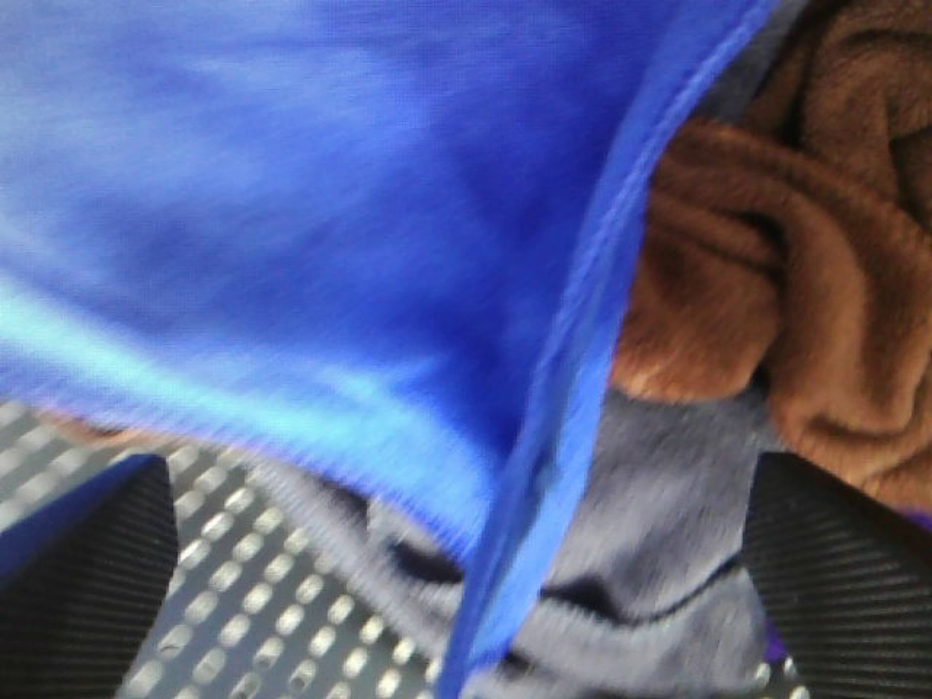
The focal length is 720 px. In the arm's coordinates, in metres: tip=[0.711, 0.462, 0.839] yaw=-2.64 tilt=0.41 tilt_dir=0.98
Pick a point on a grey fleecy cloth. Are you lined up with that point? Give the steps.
Grey fleecy cloth: pixel (641, 494)
Spot straight below the gripper: (530, 375)
Error right in the picture ≈ 0.027 m
Error up in the picture ≈ -0.026 m
Picture right, in the arm's axes = (cos(yaw), sin(yaw)) = (cos(-2.64), sin(-2.64)) = (-0.877, -0.481)
Picture up, in the arm's axes = (-sin(yaw), cos(yaw)) = (0.481, -0.877)
Move = error right * picture right + error up * picture up = 0.027 * (-0.877, -0.481) + (-0.026) * (0.481, -0.877) = (-0.036, 0.010) m
Goal = tip + move = (0.711, 0.462) + (-0.036, 0.010) = (0.675, 0.472) m
Length of the move = sqrt((-0.036)^2 + 0.010^2) = 0.037 m
Lined up (within 0.02 m)? 0.037 >= 0.02, so no
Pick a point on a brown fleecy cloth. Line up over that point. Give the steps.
Brown fleecy cloth: pixel (787, 291)
Spot straight below the gripper: (530, 375)
Error right in the picture ≈ 0.046 m
Error up in the picture ≈ 0.022 m
Picture right, in the arm's axes = (cos(yaw), sin(yaw)) = (cos(-2.64), sin(-2.64)) = (-0.877, -0.481)
Picture up, in the arm's axes = (-sin(yaw), cos(yaw)) = (0.481, -0.877)
Move = error right * picture right + error up * picture up = 0.046 * (-0.877, -0.481) + 0.022 * (0.481, -0.877) = (-0.030, -0.041) m
Goal = tip + move = (0.711, 0.462) + (-0.030, -0.041) = (0.681, 0.421) m
Length of the move = sqrt((-0.030)^2 + (-0.041)^2) = 0.051 m
Already lined up (within 0.02 m)? 0.051 >= 0.02, so no
